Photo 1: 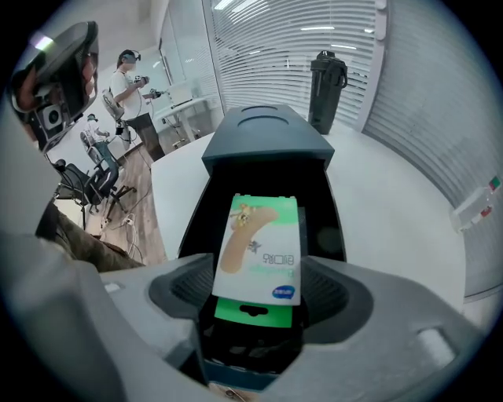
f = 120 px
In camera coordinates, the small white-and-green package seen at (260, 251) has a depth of 10.3 cm.
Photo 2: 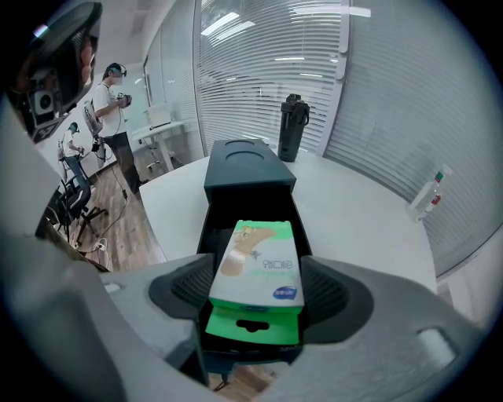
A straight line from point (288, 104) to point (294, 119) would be 4.6 cm long.
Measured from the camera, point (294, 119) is 29.8 cm away.
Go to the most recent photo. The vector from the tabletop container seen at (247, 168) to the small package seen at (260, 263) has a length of 16.3 cm.
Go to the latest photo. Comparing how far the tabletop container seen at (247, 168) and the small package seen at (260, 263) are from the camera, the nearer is the small package.
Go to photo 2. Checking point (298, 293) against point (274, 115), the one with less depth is point (298, 293).
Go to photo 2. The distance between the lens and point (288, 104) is 28.0 cm.
